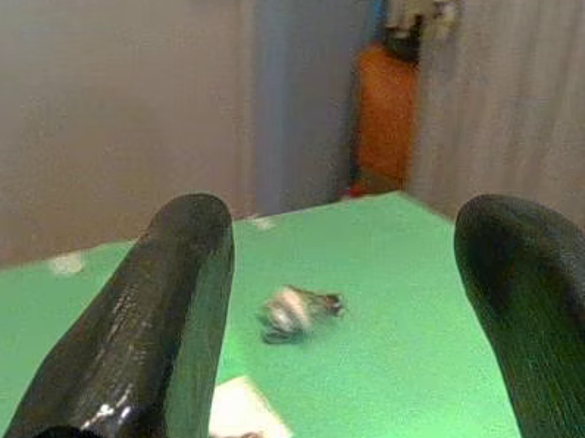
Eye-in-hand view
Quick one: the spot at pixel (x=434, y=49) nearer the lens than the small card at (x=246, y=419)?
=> no
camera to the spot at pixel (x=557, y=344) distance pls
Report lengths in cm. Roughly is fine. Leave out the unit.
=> 7
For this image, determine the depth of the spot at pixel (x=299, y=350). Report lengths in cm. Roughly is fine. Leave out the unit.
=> 57
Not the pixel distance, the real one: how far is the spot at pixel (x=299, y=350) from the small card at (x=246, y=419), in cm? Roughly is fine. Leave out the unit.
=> 9
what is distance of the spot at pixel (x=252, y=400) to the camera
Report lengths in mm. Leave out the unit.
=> 517
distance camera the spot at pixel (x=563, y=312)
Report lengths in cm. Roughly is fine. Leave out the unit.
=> 7
